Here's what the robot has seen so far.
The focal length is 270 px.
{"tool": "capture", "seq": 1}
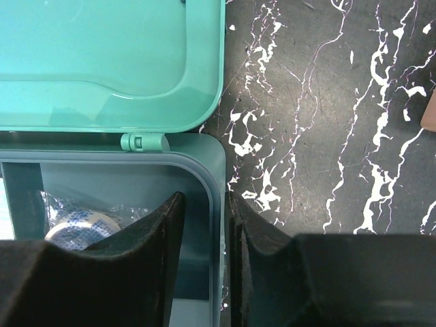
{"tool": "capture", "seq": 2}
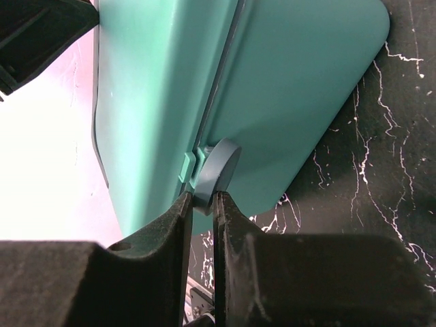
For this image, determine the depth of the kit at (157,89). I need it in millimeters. In this image, the depth of the kit at (157,89) is roughly 125 millimeters.
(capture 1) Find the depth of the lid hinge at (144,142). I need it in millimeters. Seen from the camera, the lid hinge at (144,142) lies at a depth of 119 millimeters.
